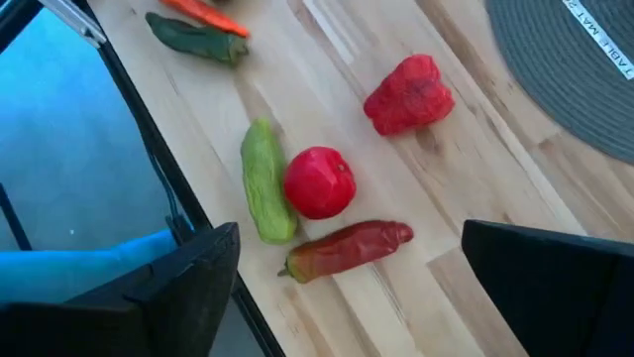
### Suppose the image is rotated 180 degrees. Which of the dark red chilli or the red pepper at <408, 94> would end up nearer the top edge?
the dark red chilli

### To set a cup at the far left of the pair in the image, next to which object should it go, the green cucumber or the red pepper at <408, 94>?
the green cucumber

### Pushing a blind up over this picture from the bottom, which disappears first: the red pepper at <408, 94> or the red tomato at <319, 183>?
the red tomato

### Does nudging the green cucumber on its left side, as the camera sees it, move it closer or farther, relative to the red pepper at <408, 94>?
closer

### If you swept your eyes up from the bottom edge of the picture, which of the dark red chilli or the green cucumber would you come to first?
the dark red chilli

